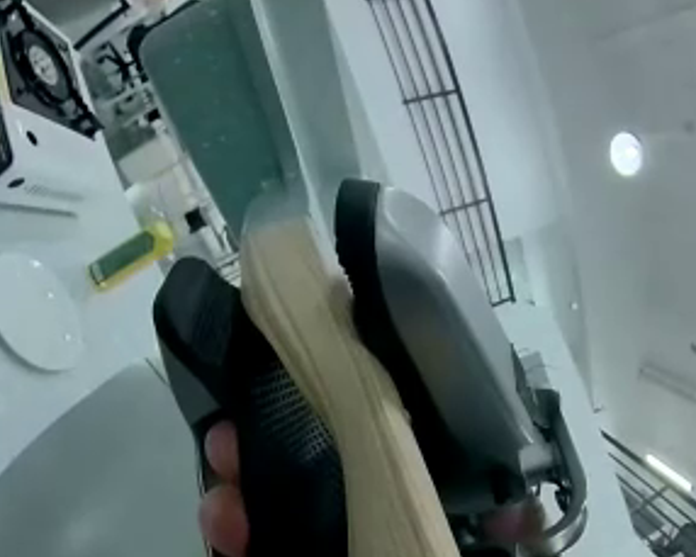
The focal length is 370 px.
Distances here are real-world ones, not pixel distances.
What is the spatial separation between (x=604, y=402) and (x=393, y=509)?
6.39 m

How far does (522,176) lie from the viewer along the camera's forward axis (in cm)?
481.7

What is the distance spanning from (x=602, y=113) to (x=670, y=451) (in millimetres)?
4777

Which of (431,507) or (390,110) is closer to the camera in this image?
(431,507)

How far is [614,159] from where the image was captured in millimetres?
4044

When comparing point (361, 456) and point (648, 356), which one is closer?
point (361, 456)

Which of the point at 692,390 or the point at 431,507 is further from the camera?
the point at 692,390

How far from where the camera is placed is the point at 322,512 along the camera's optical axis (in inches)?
3.59

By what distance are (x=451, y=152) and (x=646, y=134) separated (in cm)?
232.0

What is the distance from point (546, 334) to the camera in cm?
348.2

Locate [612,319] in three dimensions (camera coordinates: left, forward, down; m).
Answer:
(-3.831, 4.608, 0.360)

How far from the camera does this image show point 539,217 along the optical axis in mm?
4914

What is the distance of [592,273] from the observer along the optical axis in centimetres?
480.0

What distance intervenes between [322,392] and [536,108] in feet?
18.92

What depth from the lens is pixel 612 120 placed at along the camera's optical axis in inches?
155.33

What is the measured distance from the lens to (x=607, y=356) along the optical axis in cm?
472.7

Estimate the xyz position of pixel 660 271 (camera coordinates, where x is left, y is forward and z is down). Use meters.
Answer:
(-3.866, 3.795, -0.409)

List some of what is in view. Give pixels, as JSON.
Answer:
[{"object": "pan", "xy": [254, 74]}]
